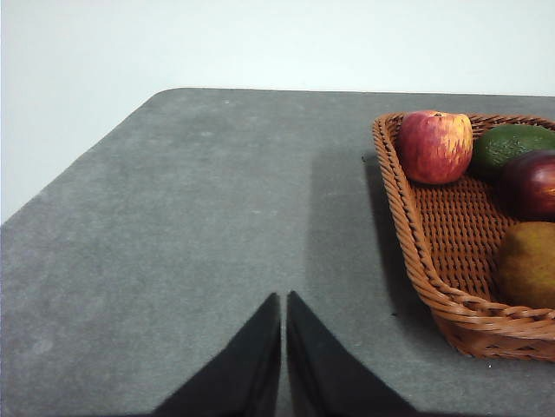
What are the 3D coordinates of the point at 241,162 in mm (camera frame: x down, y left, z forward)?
(-56, 50, 465)

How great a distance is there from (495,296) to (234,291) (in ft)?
0.595

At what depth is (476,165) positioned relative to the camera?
1.294 ft

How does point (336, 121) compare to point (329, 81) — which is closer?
point (336, 121)

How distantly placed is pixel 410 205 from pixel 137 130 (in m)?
0.413

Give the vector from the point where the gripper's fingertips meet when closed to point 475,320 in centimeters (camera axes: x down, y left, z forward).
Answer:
(2.5, -9.3, 7.0)

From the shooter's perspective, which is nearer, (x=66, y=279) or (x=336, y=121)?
(x=66, y=279)

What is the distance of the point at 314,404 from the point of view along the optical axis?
7.6 centimetres

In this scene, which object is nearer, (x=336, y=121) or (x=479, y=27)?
(x=336, y=121)

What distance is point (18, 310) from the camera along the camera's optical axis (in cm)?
27.1

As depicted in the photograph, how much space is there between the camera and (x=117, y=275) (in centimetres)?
30.1

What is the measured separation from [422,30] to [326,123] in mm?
244

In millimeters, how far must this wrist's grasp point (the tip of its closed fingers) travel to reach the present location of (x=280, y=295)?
165

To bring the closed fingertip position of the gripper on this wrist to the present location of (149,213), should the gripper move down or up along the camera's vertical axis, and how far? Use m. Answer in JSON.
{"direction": "up", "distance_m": 0.026}

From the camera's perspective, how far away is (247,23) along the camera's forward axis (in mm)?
654

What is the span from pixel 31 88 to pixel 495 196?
784 millimetres

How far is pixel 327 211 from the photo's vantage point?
377 millimetres

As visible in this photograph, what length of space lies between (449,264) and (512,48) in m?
0.534

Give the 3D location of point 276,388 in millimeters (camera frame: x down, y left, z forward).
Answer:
(51, 2, 112)

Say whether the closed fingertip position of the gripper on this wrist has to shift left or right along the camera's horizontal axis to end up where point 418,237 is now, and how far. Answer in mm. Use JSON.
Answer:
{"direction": "right", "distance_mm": 82}

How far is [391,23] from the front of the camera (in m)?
0.641

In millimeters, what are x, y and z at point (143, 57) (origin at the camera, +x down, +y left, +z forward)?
(-265, 246, 693)

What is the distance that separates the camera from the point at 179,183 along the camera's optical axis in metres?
0.422

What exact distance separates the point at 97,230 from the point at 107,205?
0.138 ft

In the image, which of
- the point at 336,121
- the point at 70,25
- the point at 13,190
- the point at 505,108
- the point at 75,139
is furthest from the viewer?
the point at 13,190

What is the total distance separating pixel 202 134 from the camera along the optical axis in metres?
0.539

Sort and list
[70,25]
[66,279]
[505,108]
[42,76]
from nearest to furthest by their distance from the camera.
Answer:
1. [66,279]
2. [505,108]
3. [70,25]
4. [42,76]
